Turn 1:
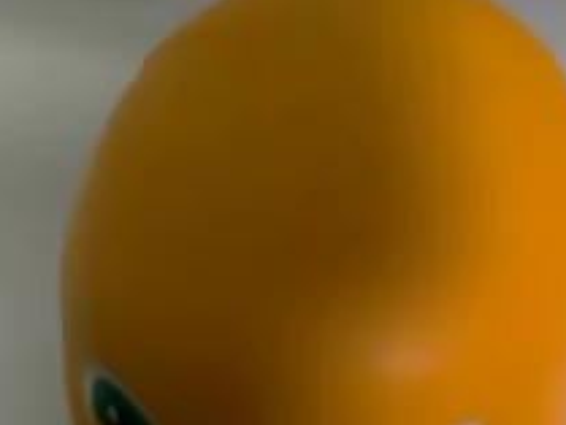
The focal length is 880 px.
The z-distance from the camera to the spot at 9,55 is 0.26 m.
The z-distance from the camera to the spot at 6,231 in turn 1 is 0.23 m.
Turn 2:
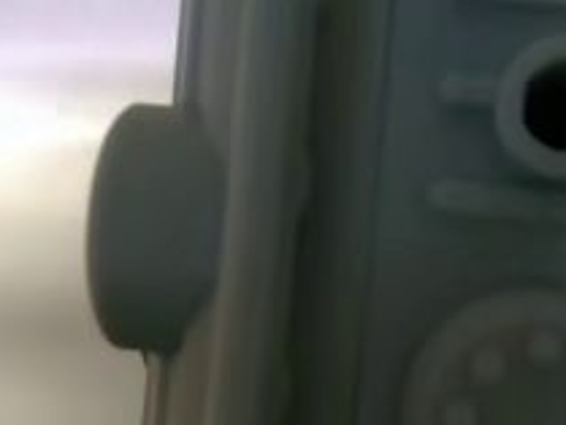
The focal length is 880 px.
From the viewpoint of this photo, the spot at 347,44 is 0.06 m away.
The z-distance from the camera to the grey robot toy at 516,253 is 0.06 m.
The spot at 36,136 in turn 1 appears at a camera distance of 0.24 m.
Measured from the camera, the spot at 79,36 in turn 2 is 0.18 m away.
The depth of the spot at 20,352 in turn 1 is 0.22 m.
